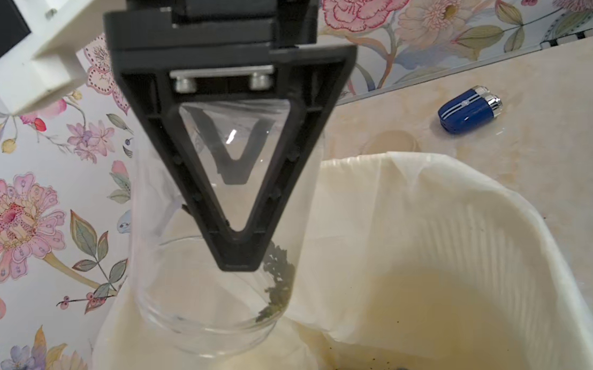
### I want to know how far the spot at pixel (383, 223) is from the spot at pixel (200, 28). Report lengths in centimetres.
18.5

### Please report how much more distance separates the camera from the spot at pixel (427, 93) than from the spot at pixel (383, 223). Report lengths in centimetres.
44.2

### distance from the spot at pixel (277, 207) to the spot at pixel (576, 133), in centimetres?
54.4

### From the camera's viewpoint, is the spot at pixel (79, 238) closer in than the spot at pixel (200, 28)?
no

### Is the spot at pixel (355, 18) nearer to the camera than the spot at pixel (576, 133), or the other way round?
spot at pixel (576, 133)

